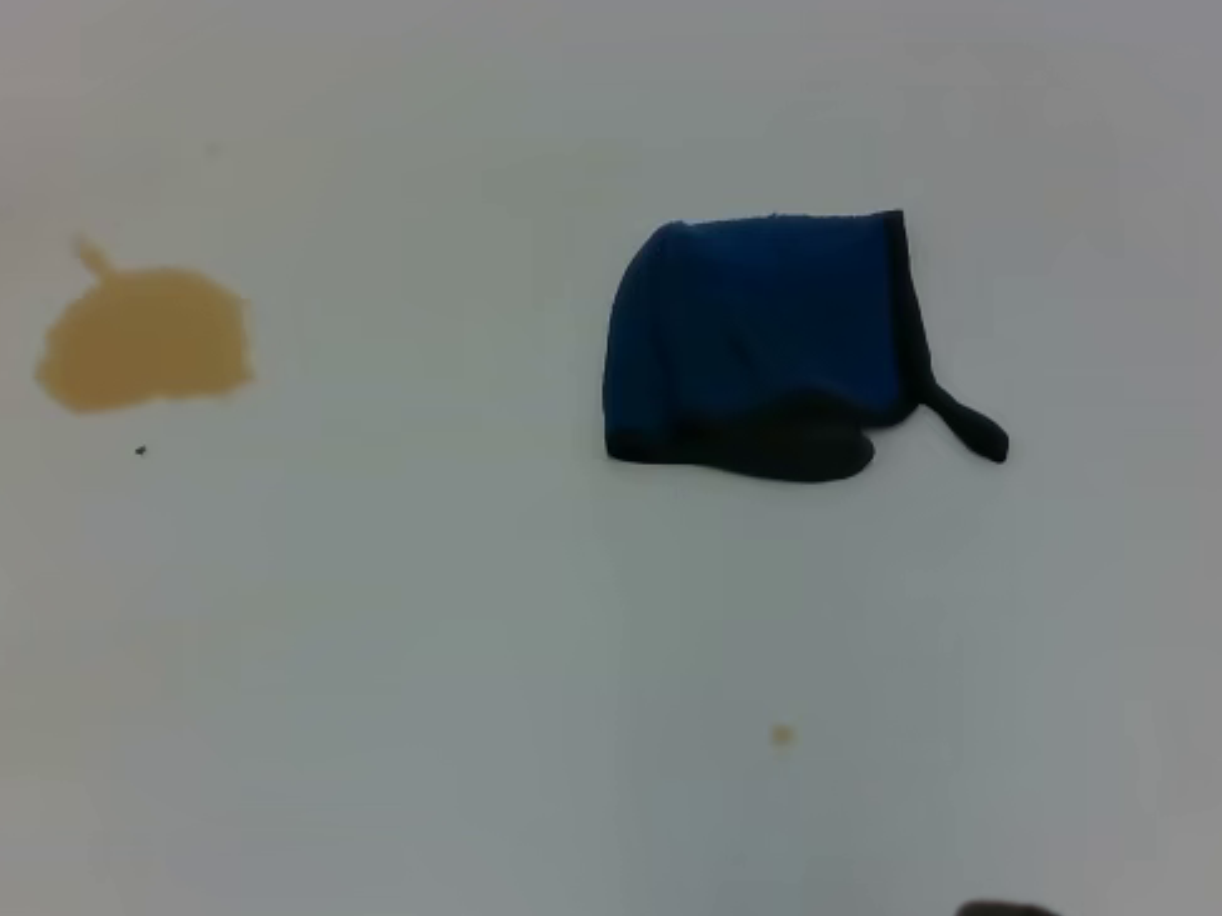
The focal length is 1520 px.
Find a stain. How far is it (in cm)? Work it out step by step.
Location: (151, 335)
Opposite edges: (59, 319), (252, 374)
Apparent size = √((252 − 59)² + (374 − 319)²) = 201 px
Real size ≈ 8.5 cm
Depth = focal length × real size ÷ apparent size = 1520 × 8.5 ÷ 201 = 64.3 cm
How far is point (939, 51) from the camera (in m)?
0.69
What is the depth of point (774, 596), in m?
0.55
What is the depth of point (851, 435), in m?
0.58
